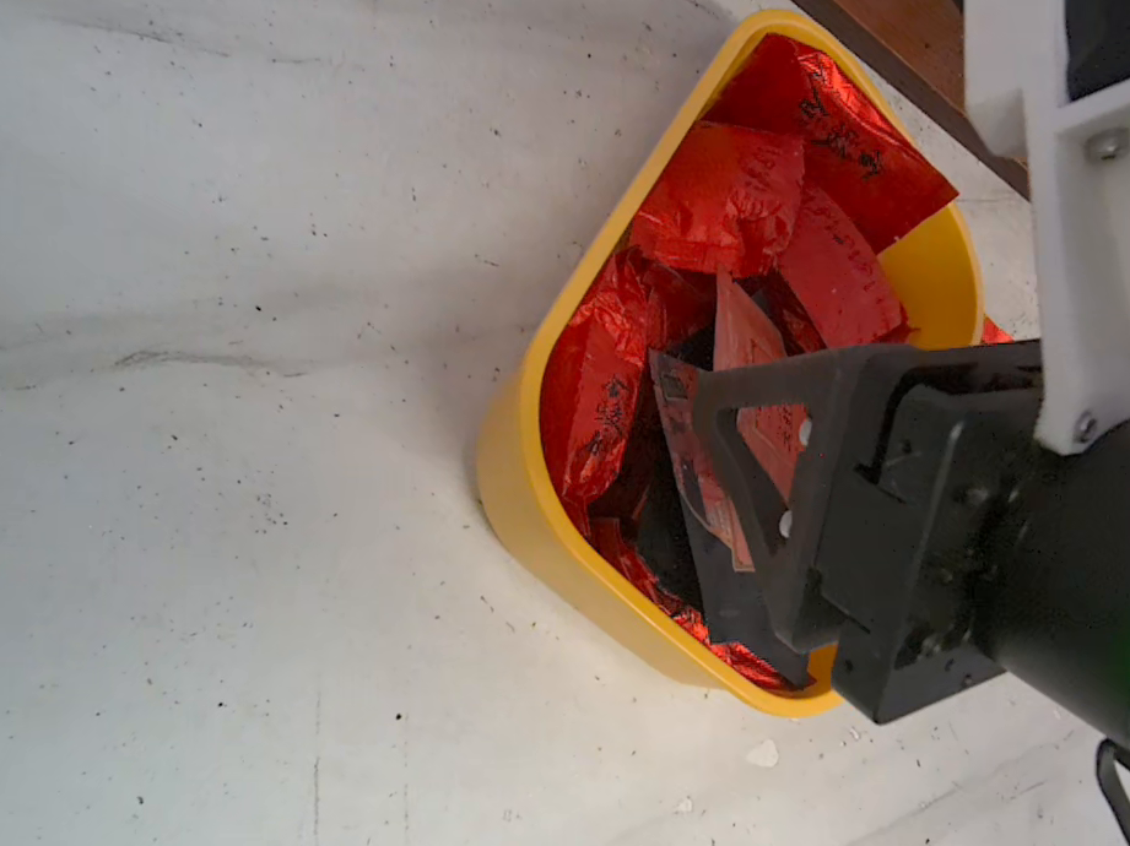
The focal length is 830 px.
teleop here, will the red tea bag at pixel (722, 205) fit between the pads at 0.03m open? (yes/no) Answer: no
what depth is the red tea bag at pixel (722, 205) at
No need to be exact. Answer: ~30cm
